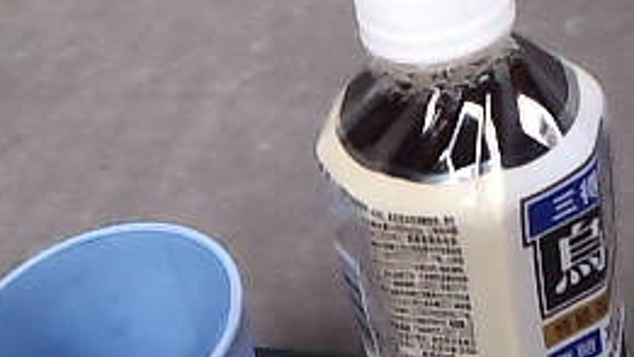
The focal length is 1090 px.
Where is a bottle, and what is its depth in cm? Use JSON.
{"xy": [462, 154], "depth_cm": 21.0}
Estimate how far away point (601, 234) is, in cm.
22.6
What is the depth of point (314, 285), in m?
0.439
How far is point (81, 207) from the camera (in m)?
0.514
